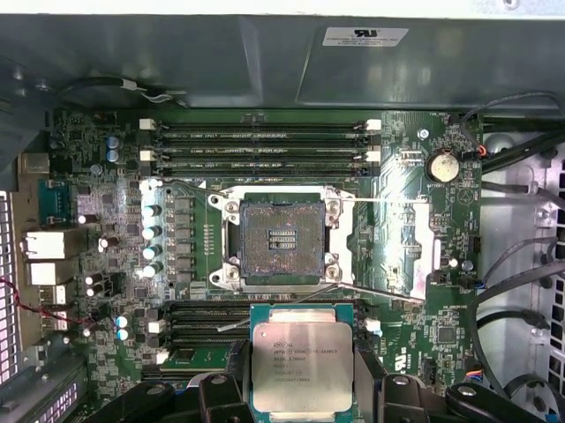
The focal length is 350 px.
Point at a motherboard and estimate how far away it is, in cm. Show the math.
Position in the image: (213, 213)
Endpoints: (76, 259), (476, 255)
Apparent size = √((476 − 76)² + (259 − 255)²) = 400 px
True size ≈ 28.8 cm
Distance = focal length × true size ÷ apparent size = 350 × 28.8 ÷ 400 = 25.2 cm
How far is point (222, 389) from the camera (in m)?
0.101
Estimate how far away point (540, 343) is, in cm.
27.2
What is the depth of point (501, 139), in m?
0.264
